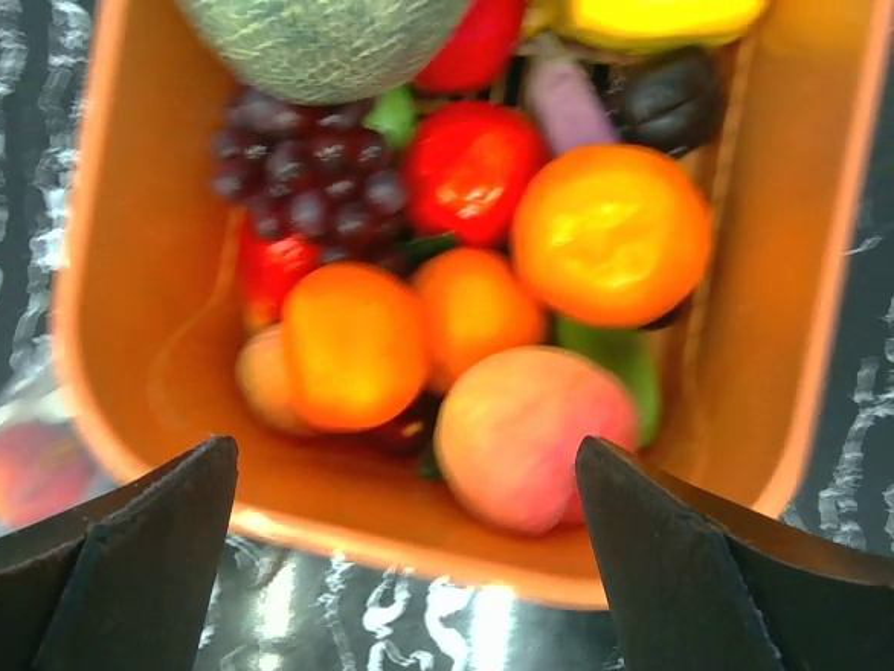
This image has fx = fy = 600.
Verify: TCP axis passes within 3 centimeters of the green netted melon. Return a boolean.
False
would 30 centimeters of forward travel leave the gripper short of the orange fruit at x=611, y=232
Return a boolean.
False
How far to the left or right of where the gripper is pointing is the orange fruit at x=611, y=232?
Right: 8.3 centimeters.
Along the approach direction, how far is the green netted melon past the fingertips?
13.5 centimeters.
